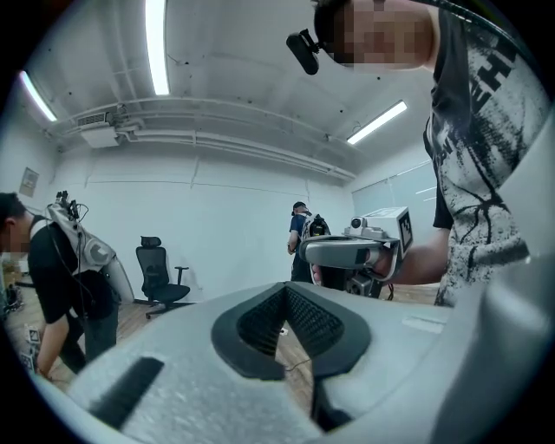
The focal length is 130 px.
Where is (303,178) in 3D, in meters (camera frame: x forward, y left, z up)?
(3.316, -0.639, 1.126)

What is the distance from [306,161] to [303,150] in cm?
30.0

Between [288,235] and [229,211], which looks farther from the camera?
[288,235]

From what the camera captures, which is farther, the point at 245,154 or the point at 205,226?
the point at 245,154

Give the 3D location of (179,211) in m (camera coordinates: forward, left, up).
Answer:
(2.090, 1.887, 0.180)

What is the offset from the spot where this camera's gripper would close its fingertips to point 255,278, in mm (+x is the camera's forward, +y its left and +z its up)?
(2325, 490, -1100)

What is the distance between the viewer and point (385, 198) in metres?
2.634

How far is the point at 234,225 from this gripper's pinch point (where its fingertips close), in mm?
2512

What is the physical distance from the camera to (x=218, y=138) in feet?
6.533

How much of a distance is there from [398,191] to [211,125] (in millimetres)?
4480

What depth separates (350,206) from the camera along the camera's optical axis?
11.627 ft

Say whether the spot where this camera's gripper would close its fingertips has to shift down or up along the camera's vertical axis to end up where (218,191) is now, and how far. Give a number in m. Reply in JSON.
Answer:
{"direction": "up", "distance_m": 0.648}

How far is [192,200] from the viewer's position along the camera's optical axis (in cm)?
222.2

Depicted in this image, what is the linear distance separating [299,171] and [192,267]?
3277mm

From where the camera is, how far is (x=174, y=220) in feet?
6.667

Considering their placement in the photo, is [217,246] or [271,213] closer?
[217,246]

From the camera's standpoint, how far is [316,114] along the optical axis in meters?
2.446

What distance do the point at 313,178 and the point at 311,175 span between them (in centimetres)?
8.7

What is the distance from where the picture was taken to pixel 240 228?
8.181 ft

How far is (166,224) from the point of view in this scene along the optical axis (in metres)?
1.962

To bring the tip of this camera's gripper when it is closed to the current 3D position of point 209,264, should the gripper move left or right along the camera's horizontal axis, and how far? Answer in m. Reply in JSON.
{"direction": "left", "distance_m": 1.294}

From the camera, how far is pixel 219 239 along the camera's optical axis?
2.306m

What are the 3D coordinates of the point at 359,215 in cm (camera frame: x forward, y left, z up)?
(332.2, -223.2, 14.8)

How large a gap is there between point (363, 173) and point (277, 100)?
2.785 m

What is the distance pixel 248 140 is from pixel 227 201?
127.5 cm
